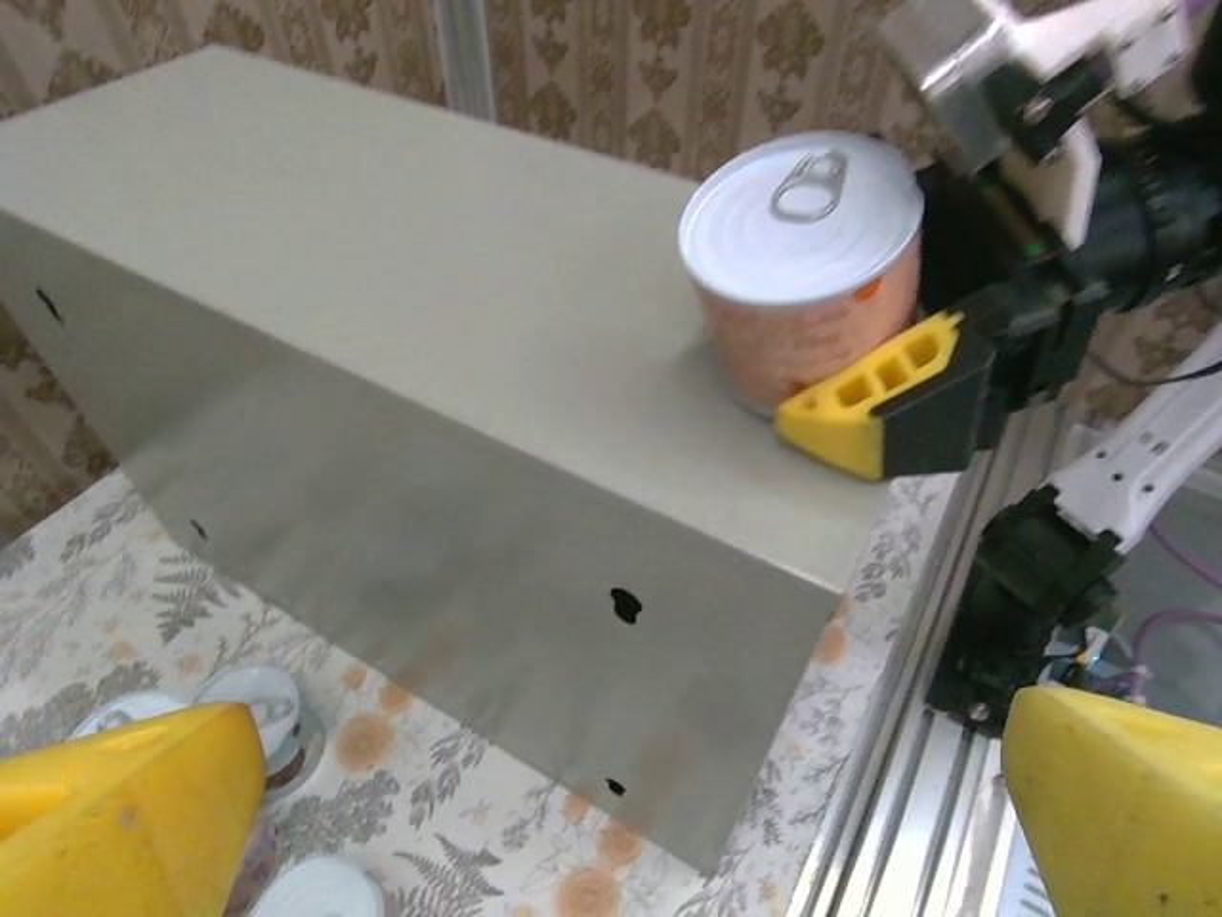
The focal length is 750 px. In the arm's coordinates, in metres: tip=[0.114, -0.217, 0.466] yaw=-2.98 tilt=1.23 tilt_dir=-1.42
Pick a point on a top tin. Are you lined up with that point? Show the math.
Top tin: pixel (808, 214)
Spot straight below the gripper: below the image
Gap right in the image ~ 0.056 m
Gap up in the image ~ 0.172 m
Image right, in the arm's axes = (cos(yaw), sin(yaw)) = (cos(-2.98), sin(-2.98)) = (-0.987, -0.161)
Image up, in the arm's axes = (-sin(yaw), cos(yaw)) = (0.161, -0.987)
Move = gap right * image right + gap up * image up = 0.056 * (-0.987, -0.161) + 0.172 * (0.161, -0.987) = (-0.028, -0.179) m
Goal = tip + move = (0.114, -0.217) + (-0.028, -0.179) = (0.086, -0.396) m
Distance to move = sqrt((-0.028)**2 + (-0.179)**2) = 0.181 m
Lined up (within 0.02 m)? 0.181 >= 0.02, so no
